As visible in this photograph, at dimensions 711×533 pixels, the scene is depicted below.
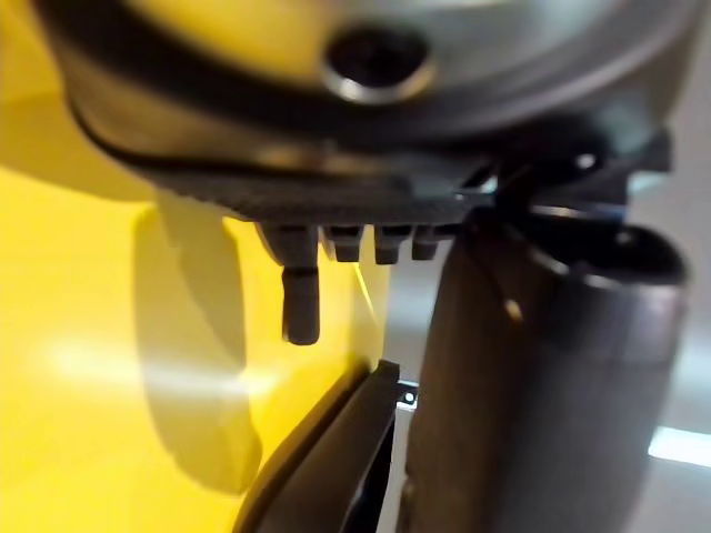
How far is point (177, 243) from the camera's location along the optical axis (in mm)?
84

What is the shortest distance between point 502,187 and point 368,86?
1.14 inches

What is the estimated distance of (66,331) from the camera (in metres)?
0.061

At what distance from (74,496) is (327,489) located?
0.312 ft

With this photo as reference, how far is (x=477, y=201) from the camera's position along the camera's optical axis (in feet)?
0.210

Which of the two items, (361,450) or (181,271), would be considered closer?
(181,271)

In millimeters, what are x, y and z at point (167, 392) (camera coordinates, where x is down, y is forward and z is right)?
(28, 87, -53)

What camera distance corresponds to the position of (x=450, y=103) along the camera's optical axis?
4.4cm

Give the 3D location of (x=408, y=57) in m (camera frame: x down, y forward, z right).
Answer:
(-0.028, 0.041, 0.005)

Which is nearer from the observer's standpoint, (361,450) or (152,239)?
(152,239)

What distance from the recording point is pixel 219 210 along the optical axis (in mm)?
97

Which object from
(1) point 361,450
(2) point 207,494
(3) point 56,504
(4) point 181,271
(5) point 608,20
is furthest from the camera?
(1) point 361,450

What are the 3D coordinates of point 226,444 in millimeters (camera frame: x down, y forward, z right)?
(54, 113, -49)

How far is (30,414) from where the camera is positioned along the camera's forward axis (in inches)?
2.21

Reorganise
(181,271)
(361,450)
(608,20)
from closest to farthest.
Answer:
(608,20)
(181,271)
(361,450)

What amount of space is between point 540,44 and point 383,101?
0.77 inches

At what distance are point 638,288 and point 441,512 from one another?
5.3 centimetres

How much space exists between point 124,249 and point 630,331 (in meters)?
0.090

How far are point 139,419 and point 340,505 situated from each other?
0.293 ft

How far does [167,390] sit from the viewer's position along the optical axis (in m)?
0.087

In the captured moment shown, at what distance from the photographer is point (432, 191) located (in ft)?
0.197

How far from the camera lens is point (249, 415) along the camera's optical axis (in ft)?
0.410
